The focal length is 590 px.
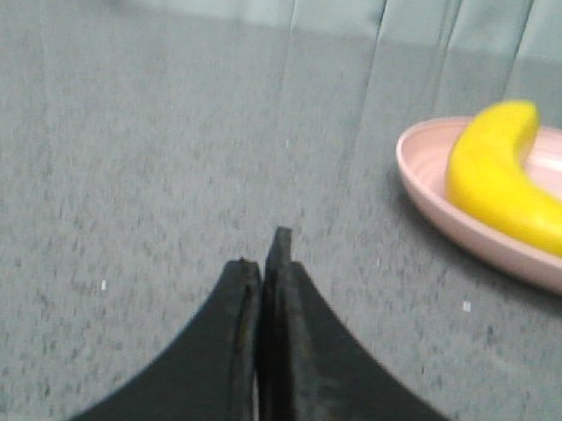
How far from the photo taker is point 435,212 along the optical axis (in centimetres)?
30.1

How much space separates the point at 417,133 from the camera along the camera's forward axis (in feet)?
1.257

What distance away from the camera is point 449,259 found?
30.6cm

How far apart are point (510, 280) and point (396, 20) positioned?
54.4 centimetres

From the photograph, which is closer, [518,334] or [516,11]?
[518,334]

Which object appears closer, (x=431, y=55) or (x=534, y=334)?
(x=534, y=334)

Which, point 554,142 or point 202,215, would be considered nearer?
point 202,215

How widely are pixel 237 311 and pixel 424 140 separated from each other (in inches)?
12.34

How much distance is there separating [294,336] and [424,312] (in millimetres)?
186

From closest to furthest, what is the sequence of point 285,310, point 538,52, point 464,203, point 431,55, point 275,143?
point 285,310 < point 464,203 < point 275,143 < point 431,55 < point 538,52

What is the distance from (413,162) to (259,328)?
27.0 centimetres

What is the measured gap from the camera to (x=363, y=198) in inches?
13.99

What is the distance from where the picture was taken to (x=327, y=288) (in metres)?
0.269

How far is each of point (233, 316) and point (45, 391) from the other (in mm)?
130

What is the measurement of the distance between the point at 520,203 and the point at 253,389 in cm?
22.3

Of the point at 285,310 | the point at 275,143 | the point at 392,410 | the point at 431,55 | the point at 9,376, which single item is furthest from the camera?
the point at 431,55

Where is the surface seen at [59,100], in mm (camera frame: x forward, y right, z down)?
(428, -163, -81)

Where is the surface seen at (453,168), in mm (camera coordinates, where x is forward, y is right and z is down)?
(324, 94, -23)

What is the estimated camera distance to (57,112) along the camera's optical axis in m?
0.407

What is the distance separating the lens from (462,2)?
754mm

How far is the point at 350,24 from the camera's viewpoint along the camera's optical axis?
0.761 meters

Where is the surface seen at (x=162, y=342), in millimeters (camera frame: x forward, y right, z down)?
(223, -44, 49)

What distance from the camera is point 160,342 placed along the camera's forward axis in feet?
0.731
